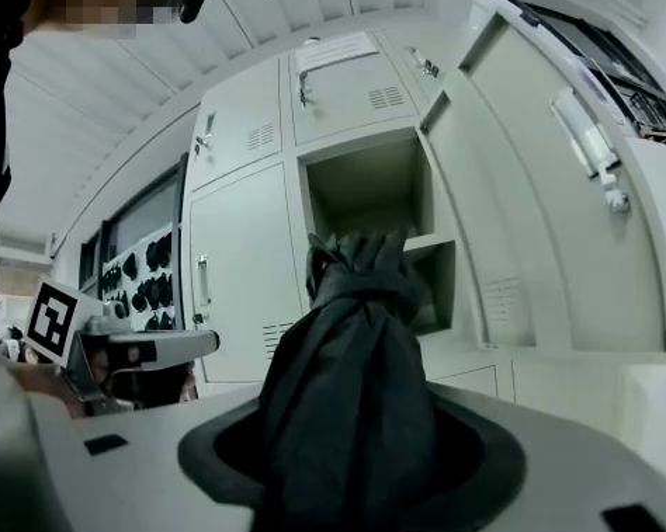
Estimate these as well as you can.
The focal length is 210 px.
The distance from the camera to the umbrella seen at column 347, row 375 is 3.1 inches.
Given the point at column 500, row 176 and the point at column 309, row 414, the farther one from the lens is the point at column 500, row 176.
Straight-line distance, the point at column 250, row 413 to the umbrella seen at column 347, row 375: 1.7 inches.
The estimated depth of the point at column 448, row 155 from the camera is 12.0 inches.
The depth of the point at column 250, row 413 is 2.8 inches.
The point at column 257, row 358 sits 14.3 inches from the camera.
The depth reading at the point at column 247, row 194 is 16.8 inches.
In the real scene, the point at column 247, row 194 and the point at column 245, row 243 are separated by 4.2 inches, point to point.
